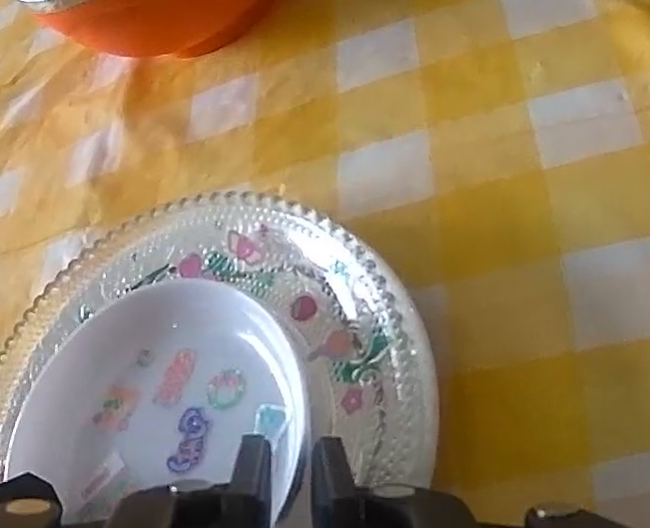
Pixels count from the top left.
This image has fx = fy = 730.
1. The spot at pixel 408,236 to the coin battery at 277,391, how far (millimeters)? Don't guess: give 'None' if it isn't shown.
None
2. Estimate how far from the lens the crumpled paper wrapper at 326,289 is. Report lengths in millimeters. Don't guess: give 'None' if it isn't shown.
None
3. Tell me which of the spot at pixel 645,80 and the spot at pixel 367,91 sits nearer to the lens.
spot at pixel 645,80
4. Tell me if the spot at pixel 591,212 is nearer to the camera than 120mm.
no
